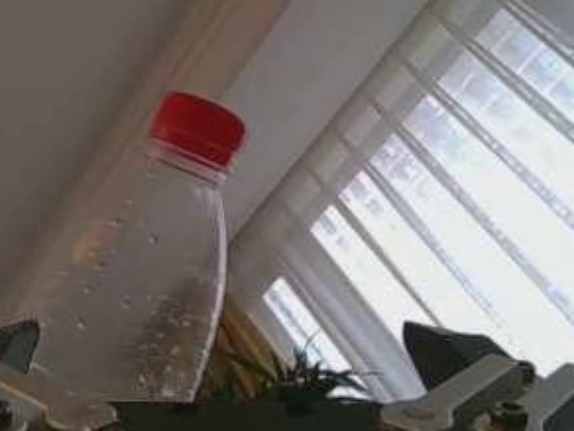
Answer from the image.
[request] How far off is the point at (476, 32) from whoever took this picture?
Options: 4.35 metres | 2.72 metres | 6.95 metres
[reply] 2.72 metres
[request] How far off is the point at (539, 207) from whoever took this picture?
Options: 1.45 metres | 2.61 metres
[reply] 2.61 metres
[request] How far off is the point at (268, 79) from whoever took this picture?
Options: 4.61 metres | 1.19 metres | 2.35 metres | 9.07 metres
[reply] 2.35 metres
[request] How far off is the point at (514, 174) from whoever took this picture?
Options: 2.65 metres | 1.43 metres
[reply] 2.65 metres
[request] How far off is the point at (358, 221) from whoever took this picture?
Options: 6.12 metres | 2.99 metres | 12.53 metres
[reply] 2.99 metres
